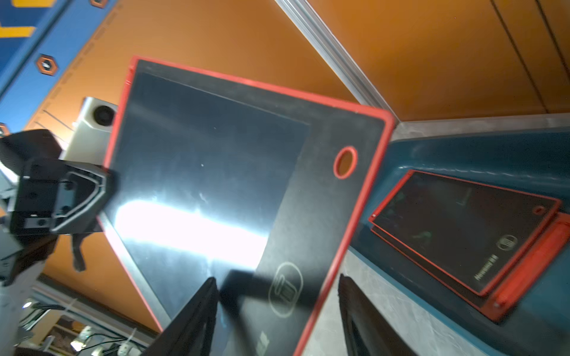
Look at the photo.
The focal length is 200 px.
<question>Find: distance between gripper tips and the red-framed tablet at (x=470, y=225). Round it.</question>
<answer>35 centimeters.</answer>
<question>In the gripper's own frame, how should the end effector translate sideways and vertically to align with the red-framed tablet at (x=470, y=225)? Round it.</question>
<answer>Right: 28 centimeters / down: 11 centimeters.</answer>
